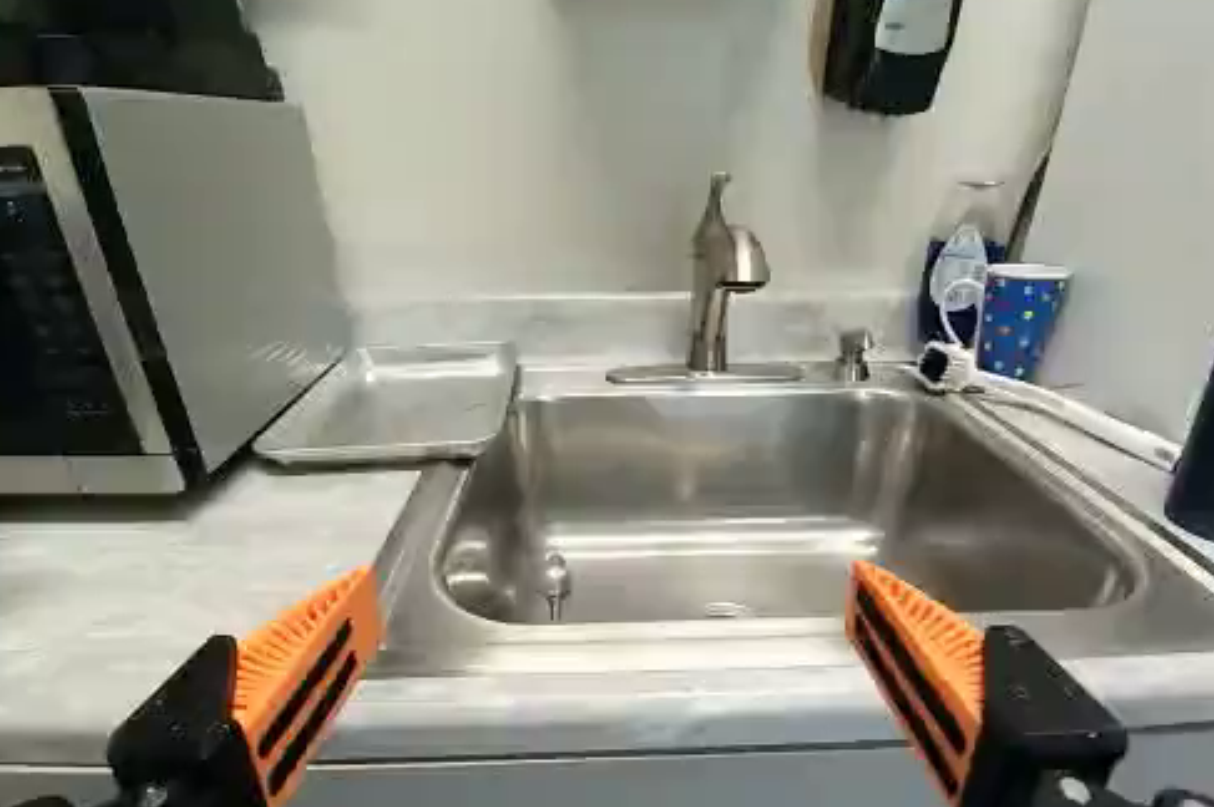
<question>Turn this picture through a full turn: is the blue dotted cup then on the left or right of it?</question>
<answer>right</answer>
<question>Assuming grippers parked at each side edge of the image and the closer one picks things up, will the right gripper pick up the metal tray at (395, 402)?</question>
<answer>no</answer>
